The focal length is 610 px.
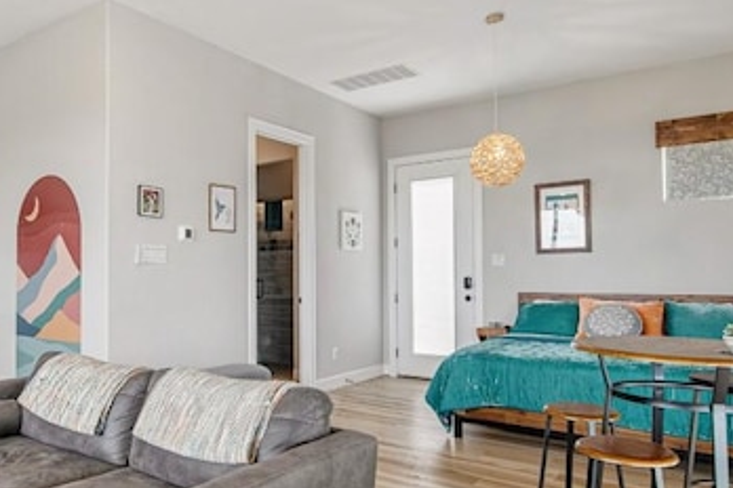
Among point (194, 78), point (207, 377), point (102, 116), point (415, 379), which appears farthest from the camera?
point (415, 379)

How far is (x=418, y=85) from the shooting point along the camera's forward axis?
5.89 metres

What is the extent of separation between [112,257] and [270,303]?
3.54 metres

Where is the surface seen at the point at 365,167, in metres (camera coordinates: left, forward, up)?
(0.06, 6.72, 0.82)

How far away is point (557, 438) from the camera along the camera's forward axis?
4.35 metres

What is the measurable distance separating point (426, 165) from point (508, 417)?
312 centimetres

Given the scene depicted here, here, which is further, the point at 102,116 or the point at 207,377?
the point at 102,116

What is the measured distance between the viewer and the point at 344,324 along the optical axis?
6.20m

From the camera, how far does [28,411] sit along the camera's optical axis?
256 cm

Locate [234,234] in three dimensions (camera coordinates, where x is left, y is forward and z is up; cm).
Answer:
(108, 477, 7)

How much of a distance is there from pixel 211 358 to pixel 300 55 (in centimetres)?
253

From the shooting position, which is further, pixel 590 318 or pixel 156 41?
pixel 590 318

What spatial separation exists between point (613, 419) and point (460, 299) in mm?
3766

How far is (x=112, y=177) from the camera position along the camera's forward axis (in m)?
3.74

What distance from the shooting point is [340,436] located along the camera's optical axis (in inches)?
80.3

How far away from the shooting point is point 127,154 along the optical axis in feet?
12.6

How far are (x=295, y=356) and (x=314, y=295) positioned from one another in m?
0.61

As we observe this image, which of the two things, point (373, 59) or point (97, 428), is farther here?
point (373, 59)

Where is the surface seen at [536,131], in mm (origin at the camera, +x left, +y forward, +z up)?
(-1553, 6238, 1062)

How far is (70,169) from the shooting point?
390 cm

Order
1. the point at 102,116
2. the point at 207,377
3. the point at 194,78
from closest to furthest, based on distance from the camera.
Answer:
the point at 207,377, the point at 102,116, the point at 194,78

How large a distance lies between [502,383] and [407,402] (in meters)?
1.41

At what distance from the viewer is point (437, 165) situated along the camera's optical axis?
6.70m
